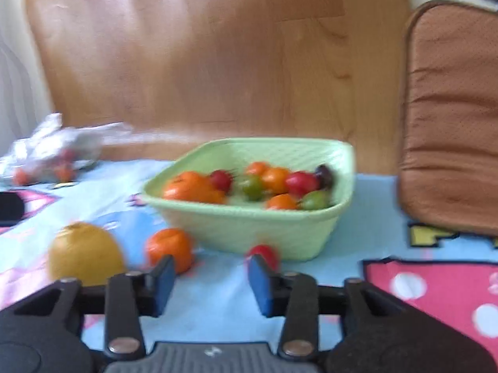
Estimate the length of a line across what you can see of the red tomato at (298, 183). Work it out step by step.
True span ≈ 2.6 cm
Opposite edges: (287, 190), (315, 175)
Span in pixels = √((315 - 287)² + (190 - 175)²) = 32 px
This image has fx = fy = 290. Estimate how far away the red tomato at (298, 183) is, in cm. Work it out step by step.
Distance from the camera = focal length × true span / span in pixels = 290 × 2.6 / 32 = 23.6 cm
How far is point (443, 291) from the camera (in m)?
0.118
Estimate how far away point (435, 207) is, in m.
0.178
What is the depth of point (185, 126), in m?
0.396
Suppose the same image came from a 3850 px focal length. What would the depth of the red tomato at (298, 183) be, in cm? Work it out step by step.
Distance from the camera = focal length × true span / span in pixels = 3850 × 2.6 / 32 = 312.8 cm
